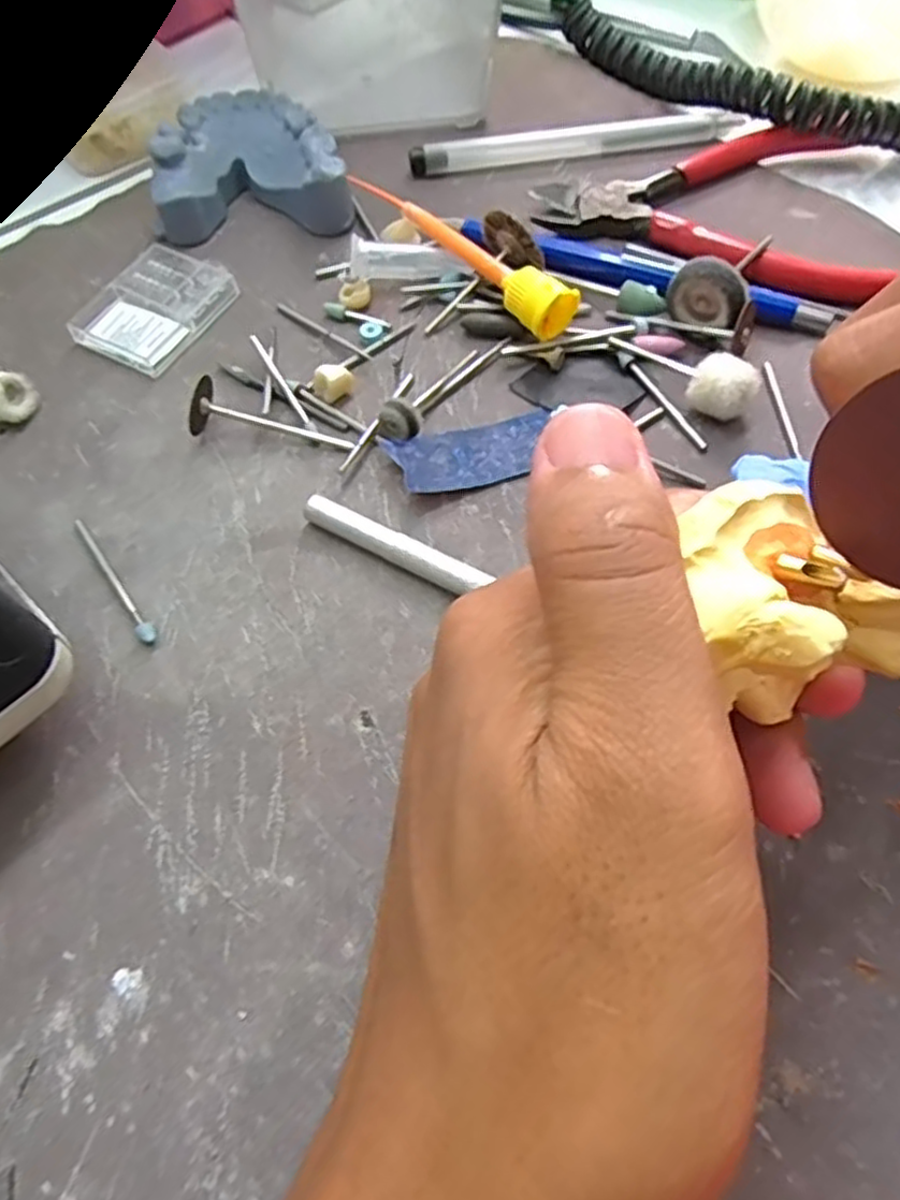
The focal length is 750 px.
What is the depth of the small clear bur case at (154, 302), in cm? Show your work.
Edges: (104, 358), (207, 259)
Actual span across the view ≈ 4.6 cm
Apparent span = sqrt((207 - 104)^2 + (358 - 259)^2) = 143 px
Depth = focal length * actual span / apparent span = 750 * 4.6 / 143 = 24.1 cm
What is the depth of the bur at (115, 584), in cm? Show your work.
Edges: (74, 526), (154, 646)
Actual span across the view ≈ 3.7 cm
Apparent span = sqrt((154 - 74)^2 + (646 - 526)^2) = 144 px
Depth = focal length * actual span / apparent span = 750 * 3.7 / 144 = 19.3 cm
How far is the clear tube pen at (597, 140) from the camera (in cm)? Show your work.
Edges: (409, 162), (742, 121)
Actual span across the view ≈ 12.5 cm
Apparent span = sqrt((742 - 409)^2 + (162 - 121)^2) = 336 px
Depth = focal length * actual span / apparent span = 750 * 12.5 / 336 = 27.9 cm
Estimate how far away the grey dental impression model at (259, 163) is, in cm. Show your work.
Edges: (152, 170), (346, 170)
Actual span across the view ≈ 6.8 cm
Apparent span = 346 - 152 = 194 px
Depth = focal length * actual span / apparent span = 750 * 6.8 / 194 = 26.3 cm
